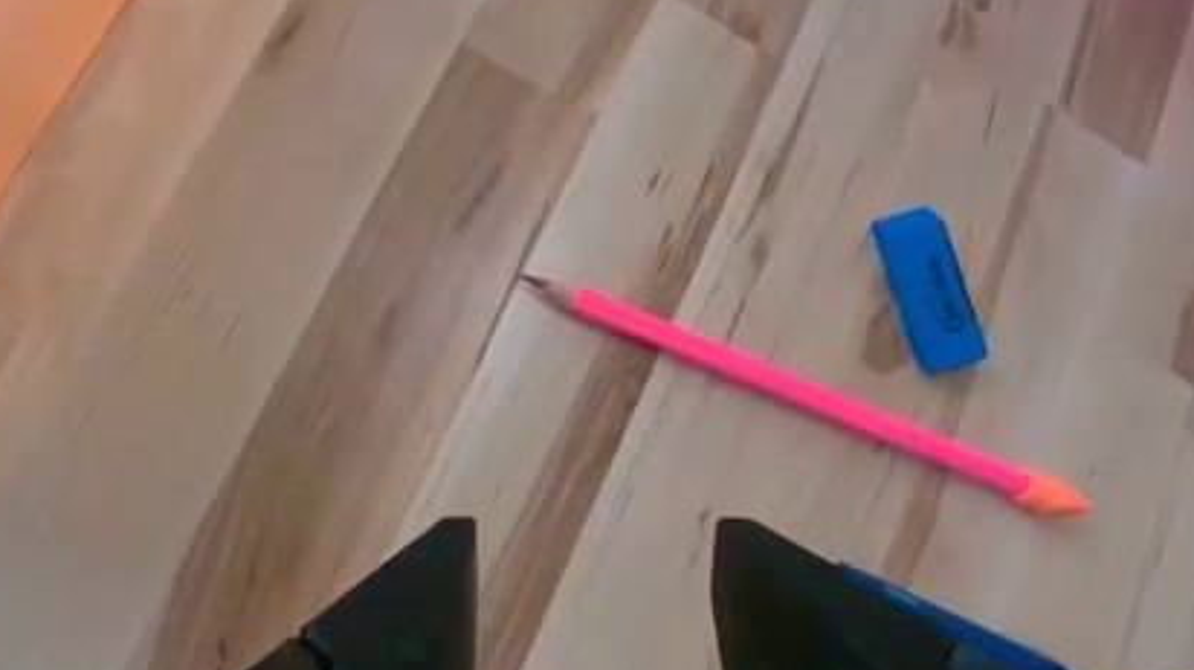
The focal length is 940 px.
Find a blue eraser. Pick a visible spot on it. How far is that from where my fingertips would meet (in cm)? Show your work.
Where the fingertips would meet: pixel (612, 567), depth ≈ 11.0 cm
Blue eraser: pixel (914, 245), depth ≈ 28.7 cm
Ahead = object depth − fingertip depth = 28.7 − 11.0 = 17.7 cm
Right of the fingertips ≈ 10.9 cm
Down from the fingertips ≈ -6.8 cm
Total distance = √(ahead² + right² + down²) = √(17.7² + 10.9² + (-6.8)²) = 21.9 cm
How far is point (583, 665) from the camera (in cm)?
24.8
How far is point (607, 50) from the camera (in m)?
0.27
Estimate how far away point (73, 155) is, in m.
0.23
